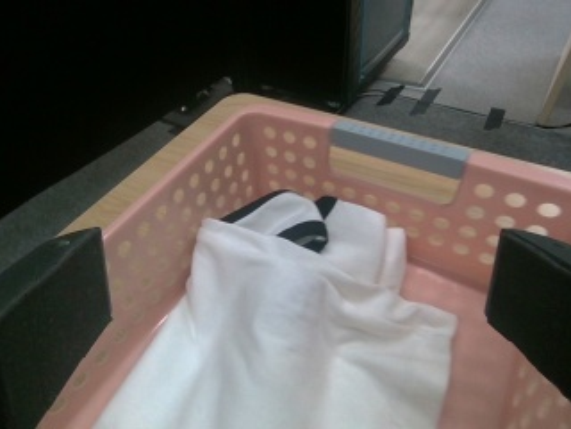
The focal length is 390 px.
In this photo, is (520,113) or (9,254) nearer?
(9,254)

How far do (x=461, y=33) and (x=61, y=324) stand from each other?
2.311 m

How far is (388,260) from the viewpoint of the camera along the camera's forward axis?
237 millimetres

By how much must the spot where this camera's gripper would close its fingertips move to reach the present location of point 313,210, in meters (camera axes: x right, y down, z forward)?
(0.014, -0.009, 0.120)

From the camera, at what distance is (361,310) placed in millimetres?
218

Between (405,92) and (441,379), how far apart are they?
160.8 centimetres

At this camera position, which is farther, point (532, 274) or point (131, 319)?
point (131, 319)

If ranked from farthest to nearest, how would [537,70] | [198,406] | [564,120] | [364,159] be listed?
[537,70] → [564,120] → [364,159] → [198,406]

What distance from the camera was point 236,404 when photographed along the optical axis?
0.182 m

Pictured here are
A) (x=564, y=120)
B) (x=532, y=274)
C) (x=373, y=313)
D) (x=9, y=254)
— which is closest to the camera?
(x=532, y=274)

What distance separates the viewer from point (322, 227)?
8.84 inches

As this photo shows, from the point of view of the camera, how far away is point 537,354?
0.249 feet

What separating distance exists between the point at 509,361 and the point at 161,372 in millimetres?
186

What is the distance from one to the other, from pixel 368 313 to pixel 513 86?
1.730m

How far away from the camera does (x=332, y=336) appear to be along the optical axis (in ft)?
0.697

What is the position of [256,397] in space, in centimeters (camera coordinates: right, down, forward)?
(-1.4, 8.6, 18.2)

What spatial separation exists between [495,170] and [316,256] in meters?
0.102

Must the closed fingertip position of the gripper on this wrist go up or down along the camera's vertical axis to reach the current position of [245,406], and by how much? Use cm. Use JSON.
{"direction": "down", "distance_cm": 8.4}

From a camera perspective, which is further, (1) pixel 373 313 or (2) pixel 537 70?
(2) pixel 537 70

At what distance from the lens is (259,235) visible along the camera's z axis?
0.726ft

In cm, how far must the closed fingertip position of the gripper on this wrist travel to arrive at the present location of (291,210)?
12.1

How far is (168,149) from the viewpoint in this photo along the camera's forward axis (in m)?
0.380

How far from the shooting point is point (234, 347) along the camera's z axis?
7.77 inches

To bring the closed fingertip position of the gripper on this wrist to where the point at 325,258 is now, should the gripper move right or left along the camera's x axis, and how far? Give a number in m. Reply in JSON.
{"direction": "right", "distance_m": 0.020}

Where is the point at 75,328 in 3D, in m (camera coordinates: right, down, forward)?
(-0.040, 0.021, 0.071)

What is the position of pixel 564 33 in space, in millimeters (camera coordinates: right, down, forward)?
(1299, -846, 1874)
